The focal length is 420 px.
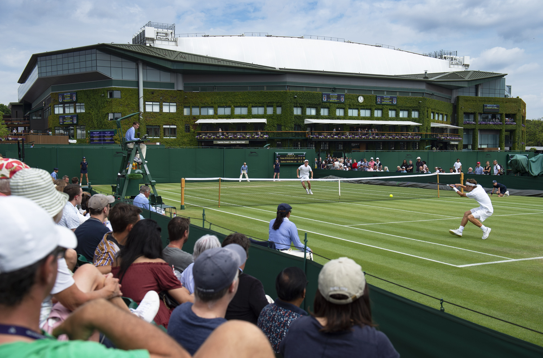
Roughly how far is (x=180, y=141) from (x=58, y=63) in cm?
1931

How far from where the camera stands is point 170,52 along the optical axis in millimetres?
57500

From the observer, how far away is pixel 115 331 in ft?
5.81

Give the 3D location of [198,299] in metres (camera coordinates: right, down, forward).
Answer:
(-0.49, 0.81, 2.80)

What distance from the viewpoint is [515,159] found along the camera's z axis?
27391 mm

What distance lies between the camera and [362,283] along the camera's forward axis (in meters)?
2.79

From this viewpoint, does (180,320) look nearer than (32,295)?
No

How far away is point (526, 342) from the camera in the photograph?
3369 mm

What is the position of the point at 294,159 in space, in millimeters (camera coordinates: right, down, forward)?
(2342, -1992, 43375)

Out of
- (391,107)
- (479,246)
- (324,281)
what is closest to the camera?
(324,281)

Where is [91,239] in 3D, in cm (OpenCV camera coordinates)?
(-258, 86, 598)

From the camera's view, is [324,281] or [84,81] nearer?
[324,281]

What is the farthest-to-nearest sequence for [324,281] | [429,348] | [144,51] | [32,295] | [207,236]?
[144,51]
[207,236]
[429,348]
[324,281]
[32,295]

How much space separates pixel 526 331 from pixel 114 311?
6.61 metres

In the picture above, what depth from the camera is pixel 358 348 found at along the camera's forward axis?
2.70 m

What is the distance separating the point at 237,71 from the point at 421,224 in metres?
48.7

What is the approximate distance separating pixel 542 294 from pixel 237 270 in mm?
7585

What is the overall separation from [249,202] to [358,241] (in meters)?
10.4

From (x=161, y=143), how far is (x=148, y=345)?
58615mm

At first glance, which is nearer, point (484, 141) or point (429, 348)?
point (429, 348)

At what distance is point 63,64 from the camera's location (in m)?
56.6

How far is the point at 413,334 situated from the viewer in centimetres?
430

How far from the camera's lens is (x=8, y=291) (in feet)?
5.17
